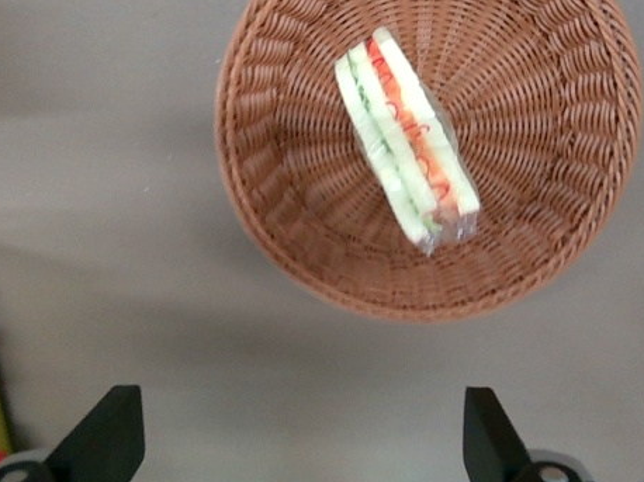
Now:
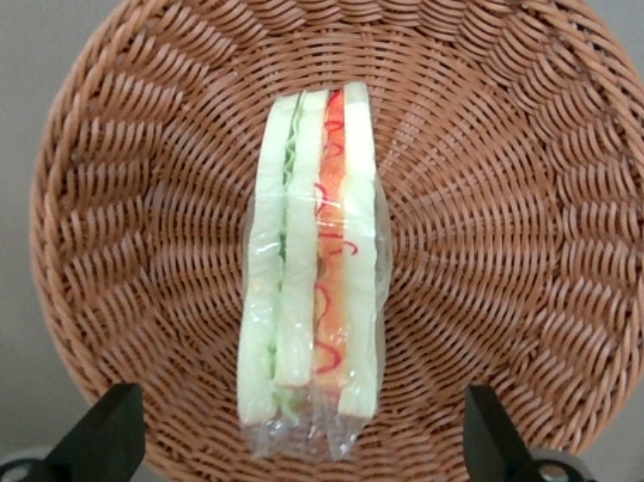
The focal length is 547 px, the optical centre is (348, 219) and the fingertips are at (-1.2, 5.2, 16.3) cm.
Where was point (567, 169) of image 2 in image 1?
[565, 51]
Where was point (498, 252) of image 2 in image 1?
[524, 118]
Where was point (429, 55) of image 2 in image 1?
out of view
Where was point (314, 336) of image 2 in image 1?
[428, 183]
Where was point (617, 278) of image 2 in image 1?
[604, 129]
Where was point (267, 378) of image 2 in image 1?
[415, 215]
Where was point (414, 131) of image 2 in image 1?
[456, 41]
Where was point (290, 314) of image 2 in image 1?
[410, 178]
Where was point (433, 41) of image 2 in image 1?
out of view
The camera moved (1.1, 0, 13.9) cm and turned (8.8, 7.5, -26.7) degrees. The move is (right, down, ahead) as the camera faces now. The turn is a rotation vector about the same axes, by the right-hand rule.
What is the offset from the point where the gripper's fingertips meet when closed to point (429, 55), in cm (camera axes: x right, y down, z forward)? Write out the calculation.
In image 1: out of view, so can't triangulate
Estimated depth ≈ 26.7 cm
Right of the camera = (x - centre x) × depth / focal length = (429 - 348) × 26.7 / 547 = 4.0 cm
Down from the camera = (y - centre y) × depth / focal length = (55 - 219) × 26.7 / 547 = -8.0 cm
Offset = (right, down, depth) - fingertips = (4.0, -8.0, 26.7) - (-1.2, 5.2, 16.3) = (5.2, -13.2, 10.4) cm
Would the fingertips close on that exact spot? no
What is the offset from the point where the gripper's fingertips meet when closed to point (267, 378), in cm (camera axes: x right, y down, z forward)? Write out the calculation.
In image 1: (415, 215)
Lens distortion: small
Corrected for the turn = (415, 215) rotated by (-8.8, -7.5, 26.7) degrees = (321, 311)
Parallax in y = 311 - 378 = -67 px
Pixels from centre = 311 - 219 = 92 px
Depth = (focal length × move down - pixels from centre × move ahead) / parallax = (547 × 0 - 92 × 13.9) / (-67) = (0 - 1278.8) / (-67) = -1278.8 / (-67) = 19.1 cm
Right of the camera = (x - centre x) × depth / focal length = (267 - 348) × 19.1 / 547 = -2.8 cm
Down from the camera = (y - centre y) × depth / focal length = (378 - 219) × 19.1 / 547 = 5.6 cm
Offset = (right, down, depth) - fingertips = (-2.8, 5.6, 19.1) - (-1.2, 5.2, 16.3) = (-1.6, 0.4, 2.8) cm
Would the fingertips close on that exact spot? no
